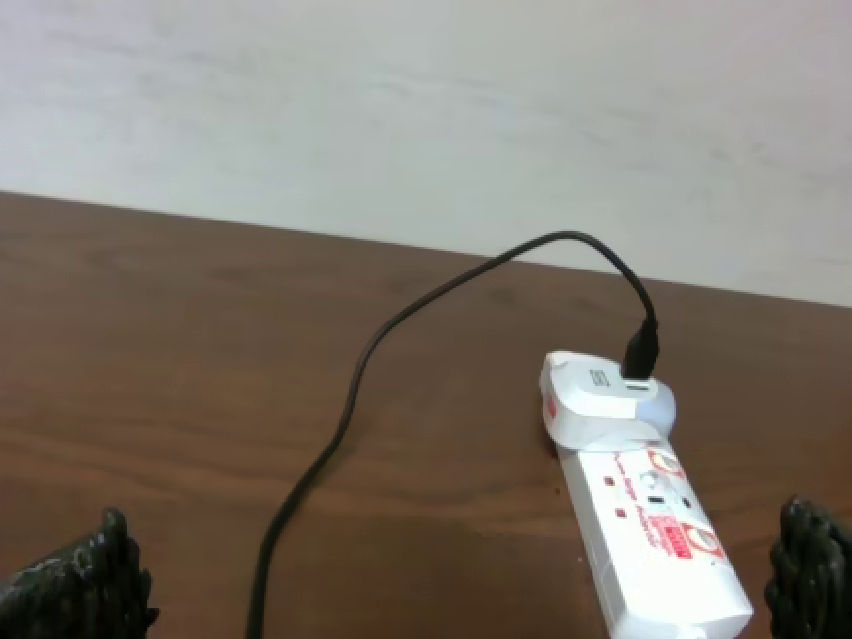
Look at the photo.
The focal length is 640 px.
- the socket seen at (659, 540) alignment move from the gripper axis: 3.9 in to the right, then 5.3 in down
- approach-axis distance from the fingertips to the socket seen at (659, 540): 6.5 in
